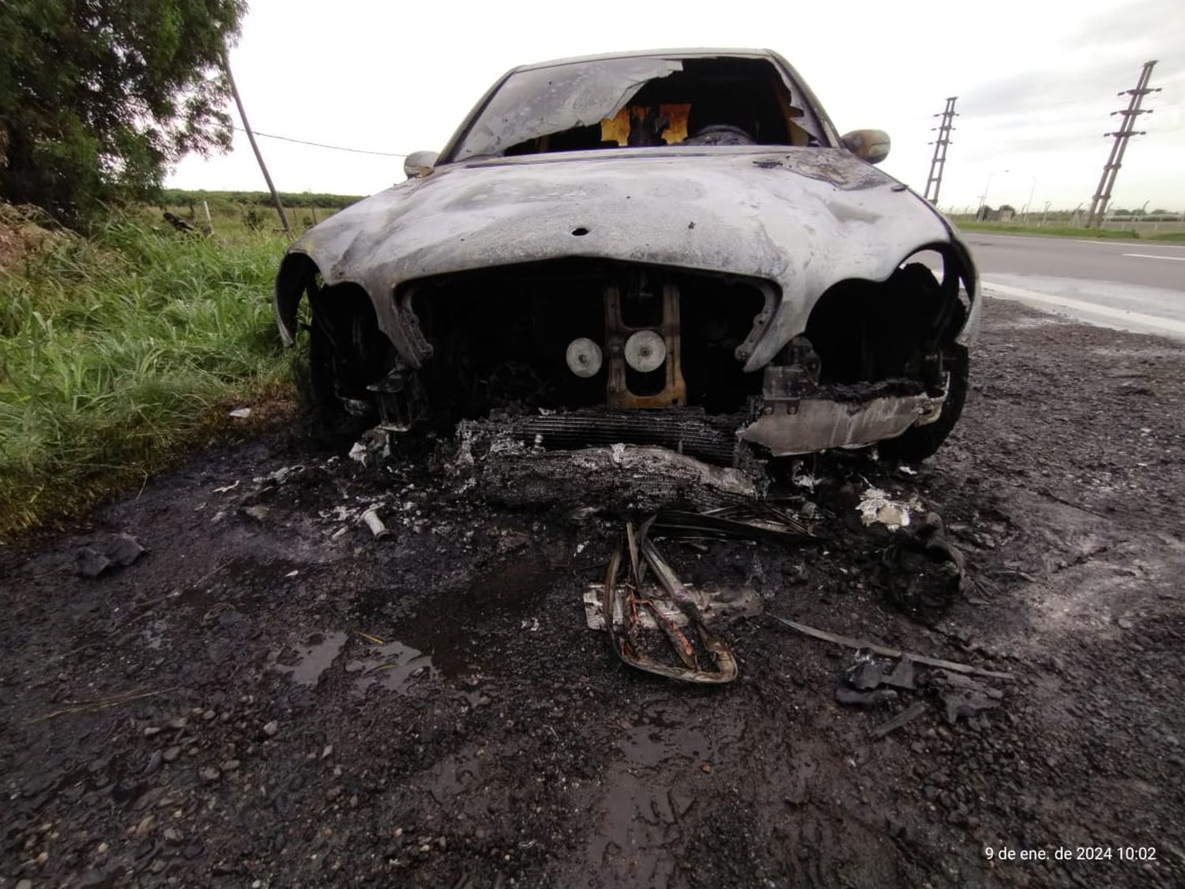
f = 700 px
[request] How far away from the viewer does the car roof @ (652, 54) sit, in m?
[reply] 2.746 meters
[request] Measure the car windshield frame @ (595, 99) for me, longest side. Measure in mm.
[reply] 1292 millimeters
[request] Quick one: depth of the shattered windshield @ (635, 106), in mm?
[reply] 2723 millimeters
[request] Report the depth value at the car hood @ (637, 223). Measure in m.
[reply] 1.694 meters
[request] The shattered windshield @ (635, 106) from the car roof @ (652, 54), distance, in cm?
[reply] 22.5 centimeters
